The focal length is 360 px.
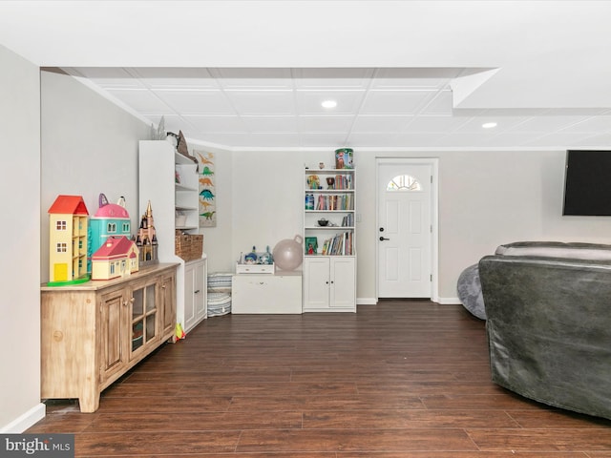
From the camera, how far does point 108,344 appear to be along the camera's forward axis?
7.65ft

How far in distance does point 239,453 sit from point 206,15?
6.94 ft

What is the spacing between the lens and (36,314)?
83.5 inches

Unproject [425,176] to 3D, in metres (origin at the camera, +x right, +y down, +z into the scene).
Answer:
(1.80, -0.78, 5.39)

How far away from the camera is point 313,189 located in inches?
193

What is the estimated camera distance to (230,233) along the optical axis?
5.17 meters

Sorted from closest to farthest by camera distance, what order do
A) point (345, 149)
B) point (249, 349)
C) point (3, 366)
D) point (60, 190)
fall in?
point (3, 366)
point (60, 190)
point (249, 349)
point (345, 149)

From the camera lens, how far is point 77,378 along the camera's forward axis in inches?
86.4

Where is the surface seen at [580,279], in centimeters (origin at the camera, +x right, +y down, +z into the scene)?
(149, 27, 194)

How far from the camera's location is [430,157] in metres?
5.24

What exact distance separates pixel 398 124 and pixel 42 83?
3227 millimetres

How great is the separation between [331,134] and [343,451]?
3.46 m

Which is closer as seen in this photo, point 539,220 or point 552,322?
point 552,322

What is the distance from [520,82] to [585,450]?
7.25ft

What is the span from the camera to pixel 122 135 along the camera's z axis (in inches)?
132

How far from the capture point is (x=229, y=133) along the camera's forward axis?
4379 mm

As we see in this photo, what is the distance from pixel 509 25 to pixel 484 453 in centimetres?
211

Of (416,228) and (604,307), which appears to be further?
(416,228)

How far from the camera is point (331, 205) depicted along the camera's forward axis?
195 inches

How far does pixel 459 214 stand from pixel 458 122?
170 centimetres

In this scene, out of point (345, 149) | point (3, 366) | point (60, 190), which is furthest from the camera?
point (345, 149)

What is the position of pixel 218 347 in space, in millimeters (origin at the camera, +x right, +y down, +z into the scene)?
(-810, 1103, 3332)

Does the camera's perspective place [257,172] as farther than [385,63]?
Yes
